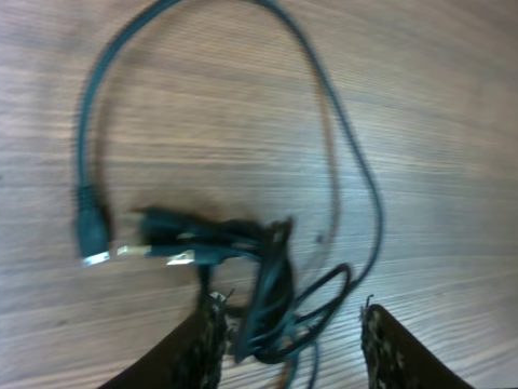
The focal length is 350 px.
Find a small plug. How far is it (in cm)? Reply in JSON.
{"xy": [91, 220], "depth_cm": 18.1}
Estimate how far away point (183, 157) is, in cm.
21.1
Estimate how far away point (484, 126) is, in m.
0.365
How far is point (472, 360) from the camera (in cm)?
43.6
